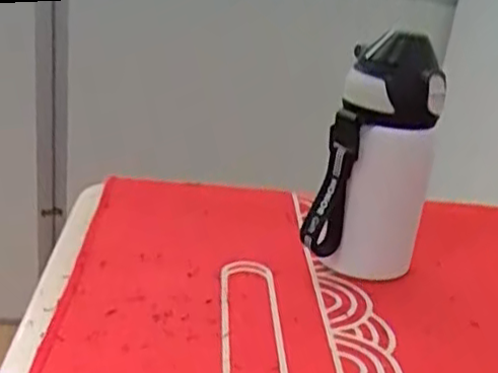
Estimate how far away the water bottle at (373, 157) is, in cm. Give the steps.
Endpoints: (403, 30), (348, 277)
Actual size ≈ 18.2 cm
Size in pixels = √((403 - 348)² + (277 - 30)²) = 253 px
Focal length ≈ 710 px
Depth = focal length · actual size / size in pixels = 710 · 18.2 / 253 = 51.1 cm
